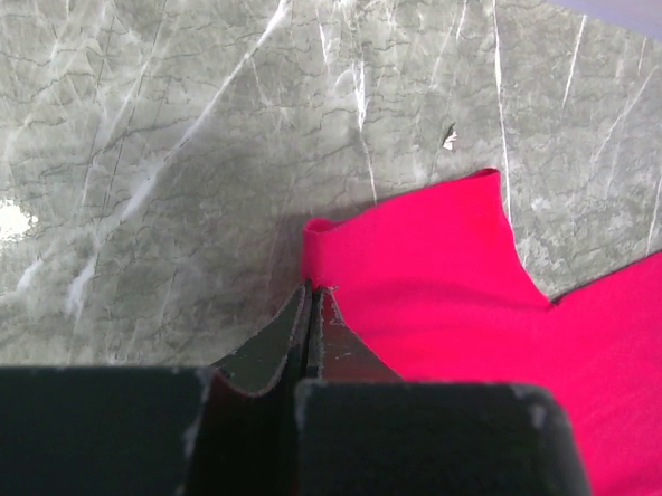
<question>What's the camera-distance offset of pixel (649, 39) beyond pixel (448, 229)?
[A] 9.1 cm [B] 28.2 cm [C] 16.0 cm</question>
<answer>A</answer>
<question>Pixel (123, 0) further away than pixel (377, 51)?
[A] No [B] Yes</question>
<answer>A</answer>
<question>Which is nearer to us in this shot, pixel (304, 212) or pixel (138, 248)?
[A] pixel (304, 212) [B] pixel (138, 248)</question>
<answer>B</answer>
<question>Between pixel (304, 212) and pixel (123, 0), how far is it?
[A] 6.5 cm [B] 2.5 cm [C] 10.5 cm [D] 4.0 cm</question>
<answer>C</answer>
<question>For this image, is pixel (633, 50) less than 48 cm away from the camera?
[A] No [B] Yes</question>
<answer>B</answer>
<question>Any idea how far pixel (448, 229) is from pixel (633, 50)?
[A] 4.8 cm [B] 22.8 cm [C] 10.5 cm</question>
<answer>B</answer>
